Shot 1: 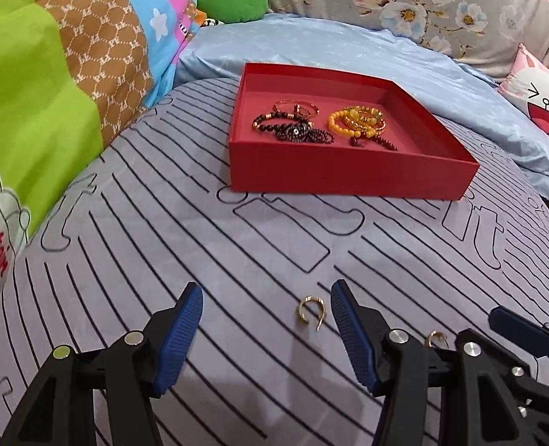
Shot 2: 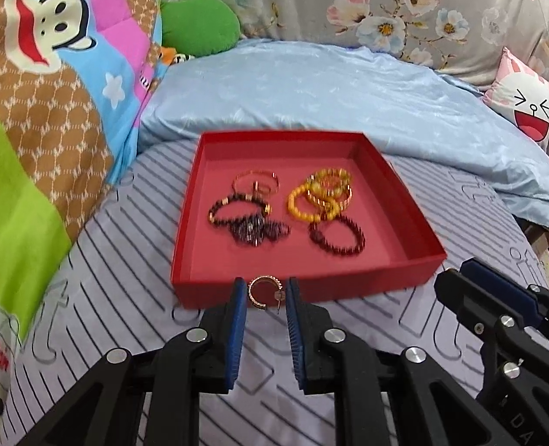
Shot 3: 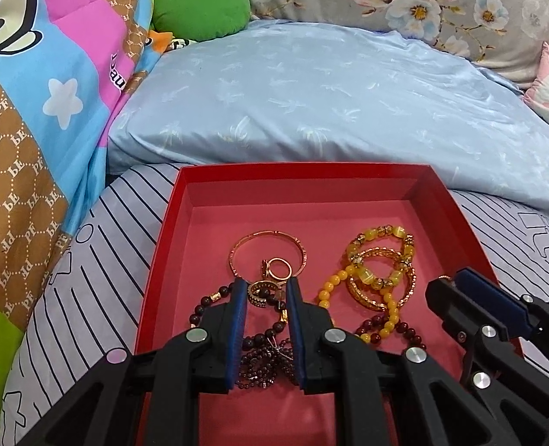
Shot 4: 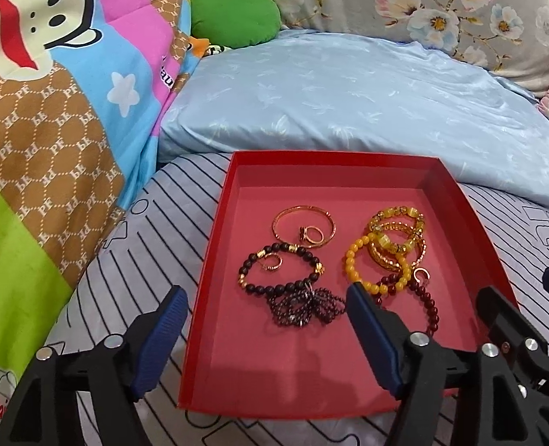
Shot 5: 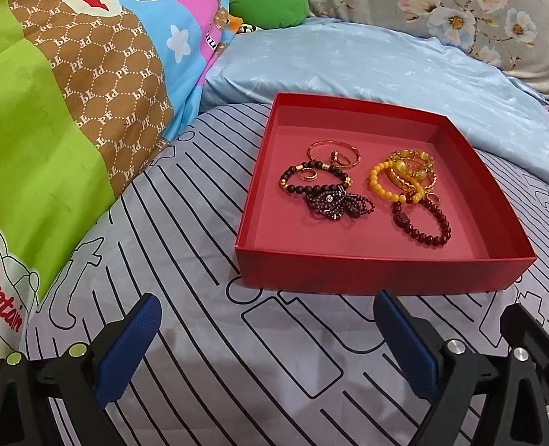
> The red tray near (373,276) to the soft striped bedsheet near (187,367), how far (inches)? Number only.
5.3
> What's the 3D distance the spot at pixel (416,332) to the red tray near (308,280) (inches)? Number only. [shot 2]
4.8
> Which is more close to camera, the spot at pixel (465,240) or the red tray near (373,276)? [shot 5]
red tray near (373,276)
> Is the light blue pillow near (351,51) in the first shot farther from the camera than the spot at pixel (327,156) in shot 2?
Yes.
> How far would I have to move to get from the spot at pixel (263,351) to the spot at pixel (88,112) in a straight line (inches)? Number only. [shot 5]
11.2
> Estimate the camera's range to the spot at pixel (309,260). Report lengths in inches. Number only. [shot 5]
6.0
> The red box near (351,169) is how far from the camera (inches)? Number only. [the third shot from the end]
9.0
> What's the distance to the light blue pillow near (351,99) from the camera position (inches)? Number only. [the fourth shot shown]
15.7
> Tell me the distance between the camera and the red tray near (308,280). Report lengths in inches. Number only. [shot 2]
7.7
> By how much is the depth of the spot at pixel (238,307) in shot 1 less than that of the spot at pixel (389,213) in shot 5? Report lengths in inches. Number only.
3.3
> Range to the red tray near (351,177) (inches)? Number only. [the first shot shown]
8.3
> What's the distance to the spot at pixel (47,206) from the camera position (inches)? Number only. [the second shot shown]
8.6
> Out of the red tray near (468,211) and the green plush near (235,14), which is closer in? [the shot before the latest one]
red tray
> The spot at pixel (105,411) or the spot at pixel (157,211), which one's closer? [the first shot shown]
spot at pixel (105,411)
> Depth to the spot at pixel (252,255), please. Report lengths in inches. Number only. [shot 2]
10.4
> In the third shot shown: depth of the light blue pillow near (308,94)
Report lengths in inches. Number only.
13.8
